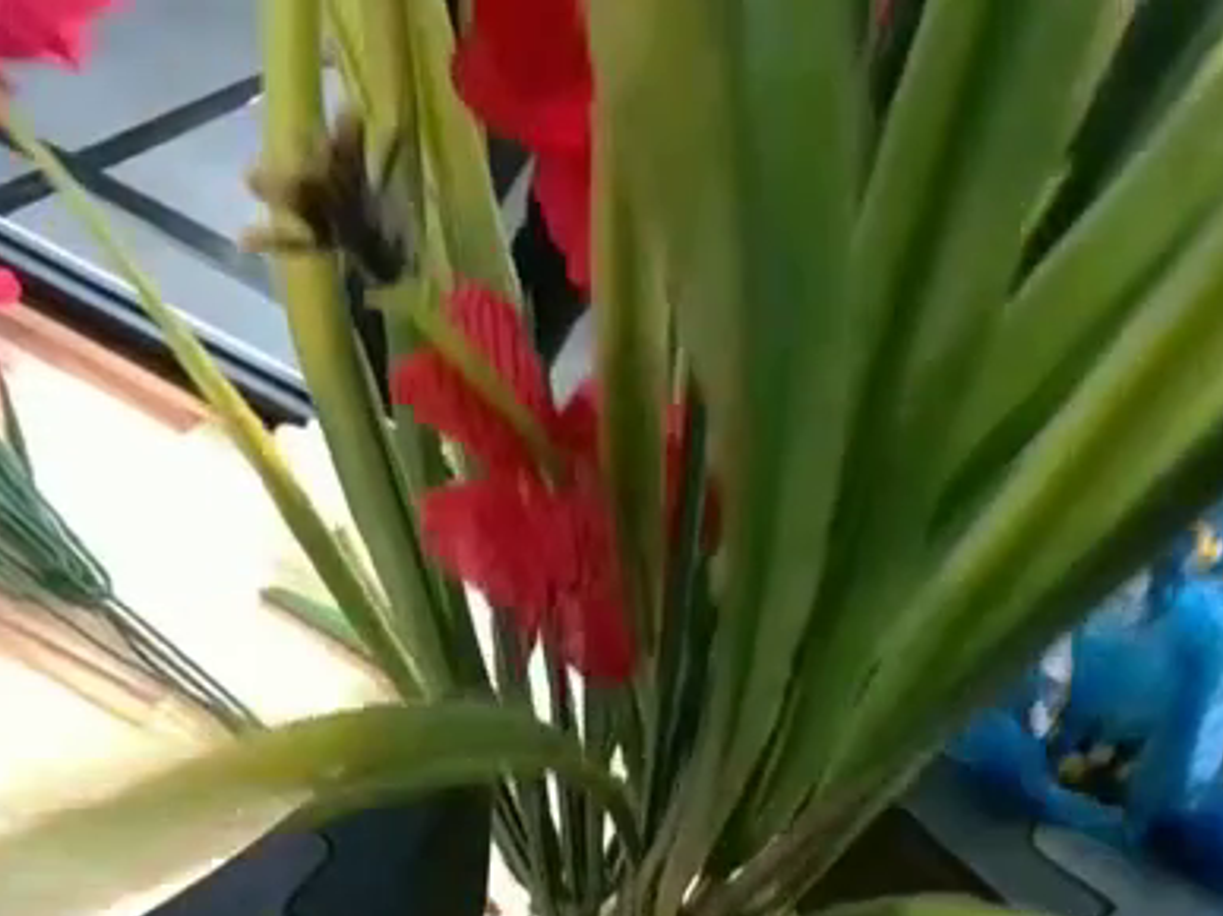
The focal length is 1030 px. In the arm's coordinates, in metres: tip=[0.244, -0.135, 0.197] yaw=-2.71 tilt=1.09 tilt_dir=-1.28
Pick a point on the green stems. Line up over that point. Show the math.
Green stems: at (658, 633)
Spot straight below the gripper: (659, 735)
Error right in the image ≈ -0.010 m
Error up in the image ≈ -0.007 m (as if seen from straight overhead; perspective puts the point's pixel above the landing spot)
Image right, in the arm's axes = (cos(yaw), sin(yaw)) = (cos(-2.71), sin(-2.71)) = (-0.908, -0.418)
Image up, in the arm's axes = (-sin(yaw), cos(yaw)) = (0.418, -0.908)
Move = error right * image right + error up * image up = -0.010 * (-0.908, -0.418) + (-0.007) * (0.418, -0.908) = (0.006, 0.011) m
Target = tip + move = (0.244, -0.135) + (0.006, 0.011) = (0.250, -0.124) m
Length of the move = sqrt(0.006^2 + 0.011^2) = 0.013 m
Lined up to begin with (within 0.02 m)? 0.013 < 0.02, so yes
